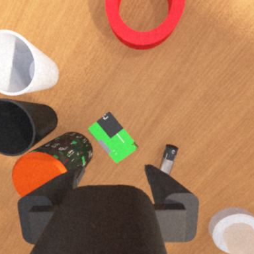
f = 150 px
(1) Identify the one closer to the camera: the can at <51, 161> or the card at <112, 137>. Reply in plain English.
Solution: The closer one is the can.
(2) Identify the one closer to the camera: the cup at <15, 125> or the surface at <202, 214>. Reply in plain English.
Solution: The closer one is the cup at <15, 125>.
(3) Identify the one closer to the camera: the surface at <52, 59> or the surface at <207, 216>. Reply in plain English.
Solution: The closer one is the surface at <52, 59>.
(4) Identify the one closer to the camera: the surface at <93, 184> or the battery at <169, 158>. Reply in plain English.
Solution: The closer one is the battery at <169, 158>.
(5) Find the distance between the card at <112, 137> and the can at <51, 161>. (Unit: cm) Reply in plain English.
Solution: The distance is about 12.2 cm.
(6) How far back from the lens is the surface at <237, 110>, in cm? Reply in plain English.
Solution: Roughly 25.3 cm from the viewpoint.
